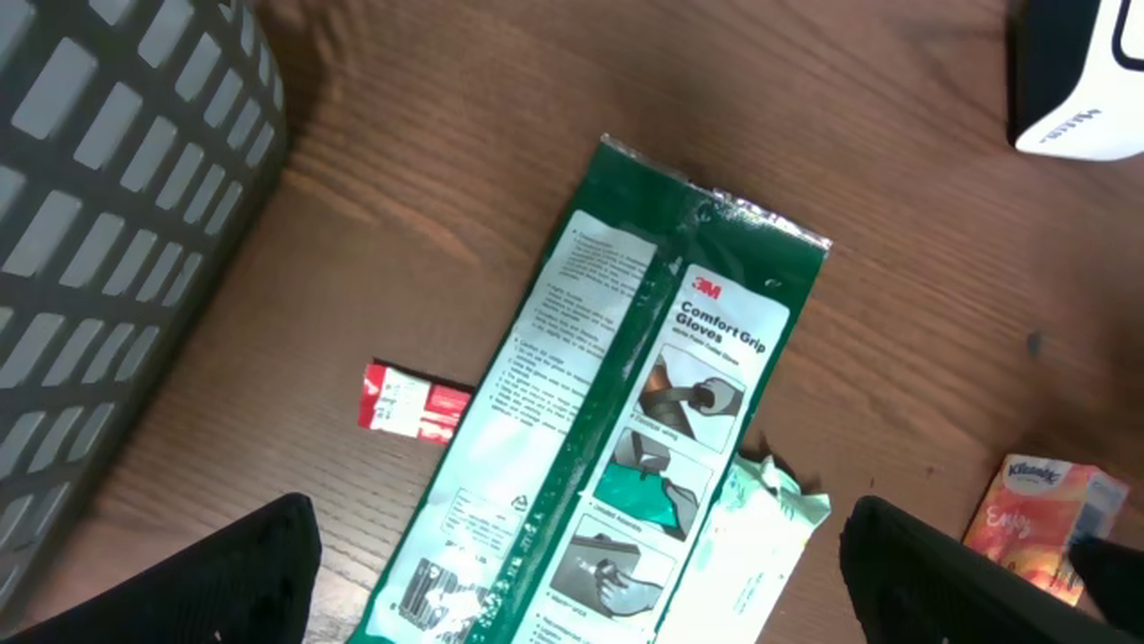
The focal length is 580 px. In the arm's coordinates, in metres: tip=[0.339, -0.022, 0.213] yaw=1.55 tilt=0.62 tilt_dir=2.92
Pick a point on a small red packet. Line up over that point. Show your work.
Small red packet: pixel (415, 401)
Going straight down, the gripper lands at: (514, 450)
Error right in the picture ≈ -0.053 m
Error up in the picture ≈ 0.024 m
Picture right, in the arm's axes = (cos(yaw), sin(yaw)) = (cos(1.55), sin(1.55)) = (0.021, 1.000)
Picture up, in the arm's axes = (-sin(yaw), cos(yaw)) = (-1.000, 0.021)
Move = error right × picture right + error up × picture up = -0.053 × (0.021, 1.000) + 0.024 × (-1.000, 0.021) = (-0.025, -0.052) m
Target = tip + move = (0.339, -0.022) + (-0.025, -0.052) = (0.314, -0.074) m
Distance to move = √((-0.025)² + (-0.052)²) = 0.058 m
Lined up before moving (within 0.02 m)? 0.058 ≥ 0.02, so no
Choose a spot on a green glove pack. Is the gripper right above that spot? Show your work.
Green glove pack: pixel (608, 430)
Going straight down, the gripper lands at: (514, 450)
Error right in the picture ≈ 0.047 m
Error up in the picture ≈ 0.010 m
Picture right, in the arm's axes = (cos(yaw), sin(yaw)) = (cos(1.55), sin(1.55)) = (0.021, 1.000)
Picture up, in the arm's axes = (-sin(yaw), cos(yaw)) = (-1.000, 0.021)
Move = error right × picture right + error up × picture up = 0.047 × (0.021, 1.000) + 0.010 × (-1.000, 0.021) = (-0.009, 0.047) m
Target = tip + move = (0.339, -0.022) + (-0.009, 0.047) = (0.330, 0.025) m
Distance to move = √((-0.009)² + 0.047²) = 0.048 m
Lined up (within 0.02 m)? 0.048 ≥ 0.02, so no
